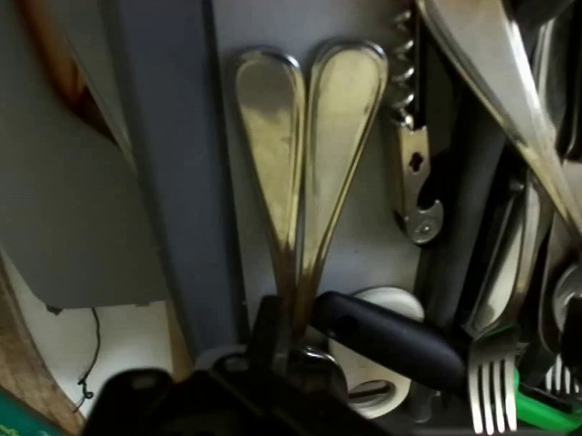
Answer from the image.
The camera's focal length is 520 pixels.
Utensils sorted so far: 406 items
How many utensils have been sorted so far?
406 items
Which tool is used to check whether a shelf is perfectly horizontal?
A spirit level
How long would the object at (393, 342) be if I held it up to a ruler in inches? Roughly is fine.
3in.
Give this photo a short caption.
Cutlery and utensils in a drawer tray
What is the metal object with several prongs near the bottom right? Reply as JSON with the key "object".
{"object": "fork"}
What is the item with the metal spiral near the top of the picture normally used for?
It is used for pulling corks out of bottles.
